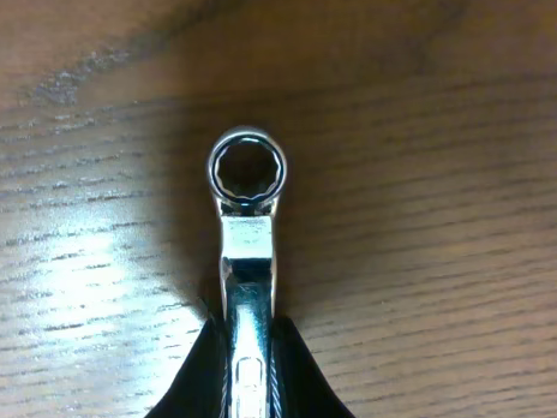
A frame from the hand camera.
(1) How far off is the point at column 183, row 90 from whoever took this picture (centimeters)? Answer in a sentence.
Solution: The point at column 183, row 90 appears at a camera distance of 7.5 cm.
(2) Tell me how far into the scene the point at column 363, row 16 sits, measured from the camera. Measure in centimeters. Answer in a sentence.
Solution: Along the camera's viewing axis, the point at column 363, row 16 is 7.4 cm out.
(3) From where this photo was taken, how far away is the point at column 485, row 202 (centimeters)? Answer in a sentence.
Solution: Along the camera's viewing axis, the point at column 485, row 202 is 9.2 cm out.
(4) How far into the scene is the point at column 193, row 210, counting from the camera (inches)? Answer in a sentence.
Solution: The range from the camera to the point at column 193, row 210 is 3.3 in.
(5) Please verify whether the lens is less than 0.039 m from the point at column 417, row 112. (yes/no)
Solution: no
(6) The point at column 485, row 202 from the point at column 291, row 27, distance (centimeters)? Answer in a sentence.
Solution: The real-world distance between the point at column 485, row 202 and the point at column 291, row 27 is approximately 5.8 cm.
